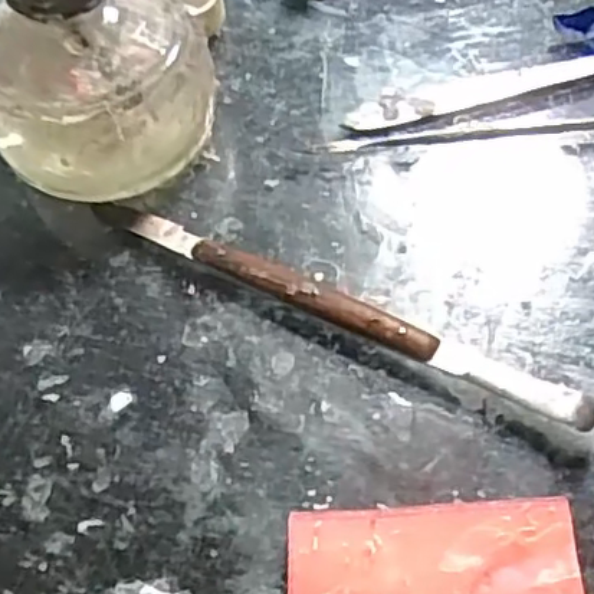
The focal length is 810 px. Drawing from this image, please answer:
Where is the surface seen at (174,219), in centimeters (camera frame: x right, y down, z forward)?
(-4.1, -2.7, 28.0)

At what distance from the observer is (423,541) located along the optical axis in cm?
21.6

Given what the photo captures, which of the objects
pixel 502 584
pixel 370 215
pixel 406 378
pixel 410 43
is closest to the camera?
pixel 502 584

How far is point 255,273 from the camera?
0.26 m

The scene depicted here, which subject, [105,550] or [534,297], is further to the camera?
[534,297]

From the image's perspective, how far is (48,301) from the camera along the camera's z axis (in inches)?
10.62

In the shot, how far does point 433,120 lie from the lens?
0.942 feet

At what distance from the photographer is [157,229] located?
0.897 ft

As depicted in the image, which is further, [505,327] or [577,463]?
[505,327]

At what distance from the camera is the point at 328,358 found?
24.8 cm

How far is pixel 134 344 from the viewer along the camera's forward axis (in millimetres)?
260

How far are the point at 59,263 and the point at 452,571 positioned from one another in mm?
158

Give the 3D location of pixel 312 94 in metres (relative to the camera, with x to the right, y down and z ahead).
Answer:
(0.006, -0.077, 0.305)

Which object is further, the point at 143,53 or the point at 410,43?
the point at 410,43

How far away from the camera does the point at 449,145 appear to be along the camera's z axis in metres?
0.28

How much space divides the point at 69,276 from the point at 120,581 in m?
0.10

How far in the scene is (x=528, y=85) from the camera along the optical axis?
0.29 meters

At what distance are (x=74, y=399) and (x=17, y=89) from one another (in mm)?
94

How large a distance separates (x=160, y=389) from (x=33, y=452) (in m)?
0.04

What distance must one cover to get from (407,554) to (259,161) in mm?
145

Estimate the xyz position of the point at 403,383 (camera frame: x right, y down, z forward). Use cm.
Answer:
(3.2, 2.6, 24.1)

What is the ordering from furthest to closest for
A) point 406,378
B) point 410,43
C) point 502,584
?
point 410,43 → point 406,378 → point 502,584

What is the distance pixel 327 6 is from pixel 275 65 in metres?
0.04
